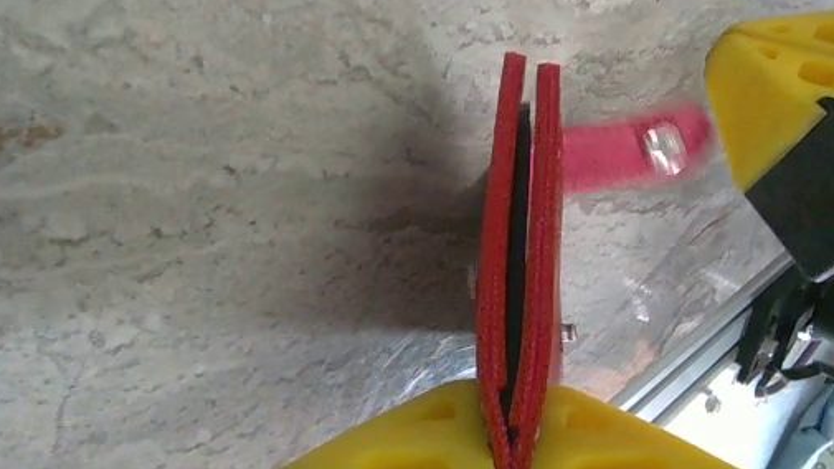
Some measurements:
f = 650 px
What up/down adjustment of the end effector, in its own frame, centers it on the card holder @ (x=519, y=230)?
27 millimeters up
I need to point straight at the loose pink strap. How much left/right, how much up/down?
28 millimeters to the right / 2 millimeters up
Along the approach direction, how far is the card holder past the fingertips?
8 millimeters
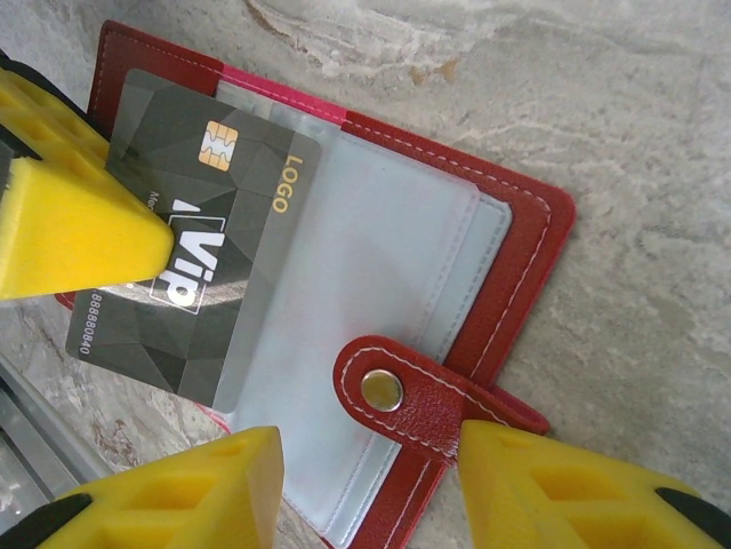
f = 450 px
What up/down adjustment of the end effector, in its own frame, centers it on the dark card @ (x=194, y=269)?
21 millimeters up
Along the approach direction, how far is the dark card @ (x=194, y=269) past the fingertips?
41 millimeters
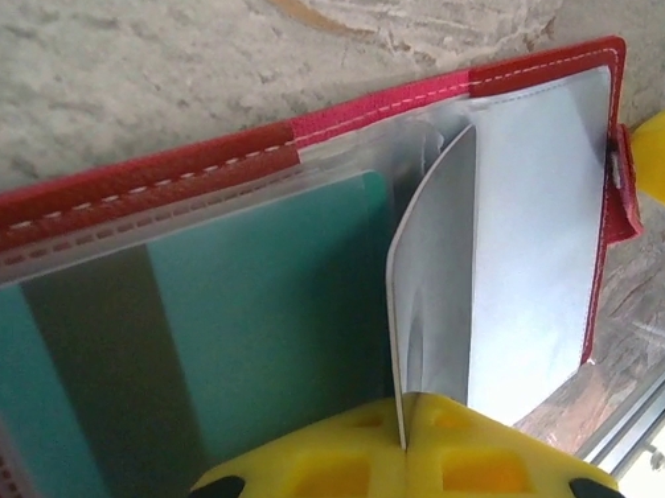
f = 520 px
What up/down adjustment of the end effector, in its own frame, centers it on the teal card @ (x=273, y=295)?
28 millimeters up
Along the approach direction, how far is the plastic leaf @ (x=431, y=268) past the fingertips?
20 millimeters
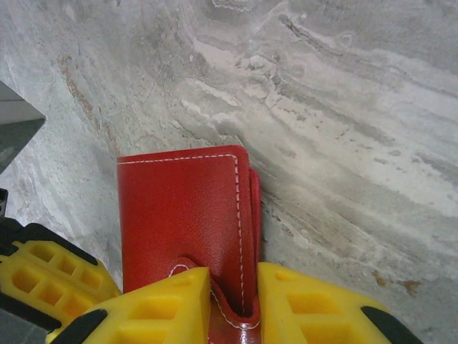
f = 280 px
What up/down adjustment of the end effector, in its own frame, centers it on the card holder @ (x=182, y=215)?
10 millimeters up
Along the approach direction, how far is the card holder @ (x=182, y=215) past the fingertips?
22 millimeters
